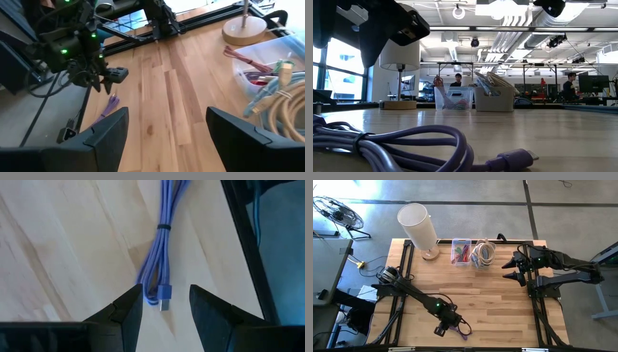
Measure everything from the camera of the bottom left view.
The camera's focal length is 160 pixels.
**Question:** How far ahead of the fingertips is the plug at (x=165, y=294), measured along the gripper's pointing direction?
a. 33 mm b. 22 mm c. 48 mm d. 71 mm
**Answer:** c

